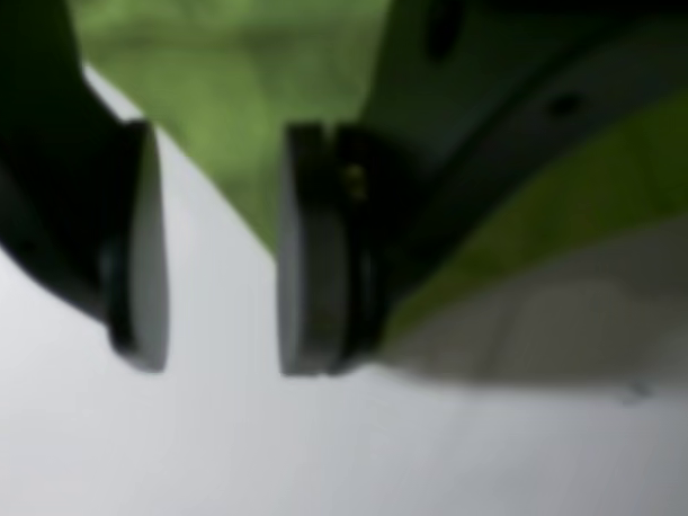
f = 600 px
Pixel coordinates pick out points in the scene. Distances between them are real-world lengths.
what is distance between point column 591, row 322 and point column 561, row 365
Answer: Approximately 0.013 m
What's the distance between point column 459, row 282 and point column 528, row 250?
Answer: Approximately 0.019 m
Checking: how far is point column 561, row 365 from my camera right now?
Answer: Approximately 0.169 m
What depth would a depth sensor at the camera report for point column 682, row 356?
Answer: Approximately 0.172 m
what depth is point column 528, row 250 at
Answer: Approximately 0.169 m
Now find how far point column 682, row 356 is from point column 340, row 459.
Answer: Approximately 0.089 m
